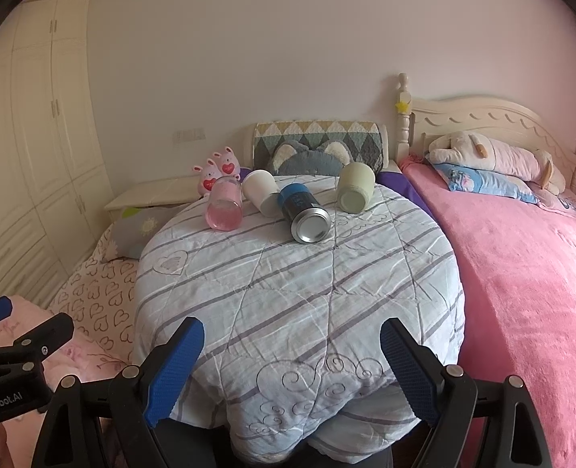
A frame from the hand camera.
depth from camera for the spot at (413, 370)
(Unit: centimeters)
roughly 7.3 centimeters
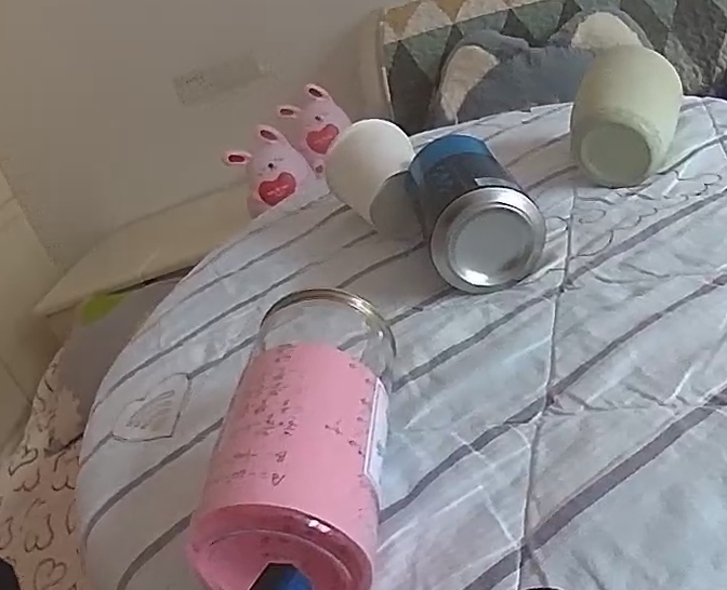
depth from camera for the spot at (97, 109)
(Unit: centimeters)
roughly 177.9 centimeters
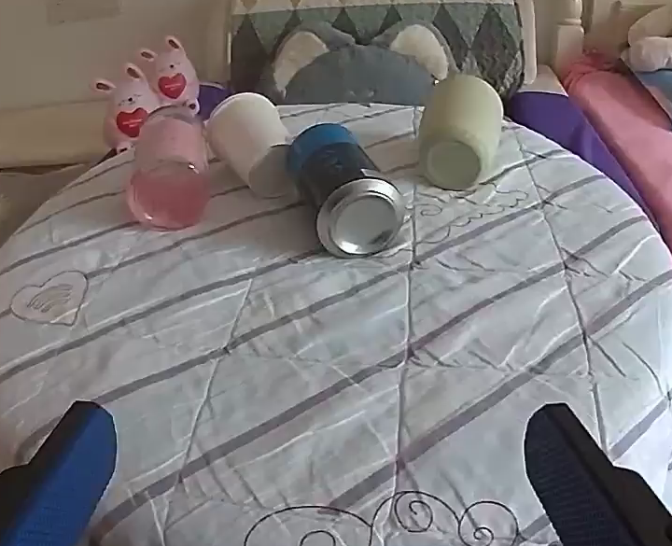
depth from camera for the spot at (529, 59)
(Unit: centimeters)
roughly 116.1 centimeters
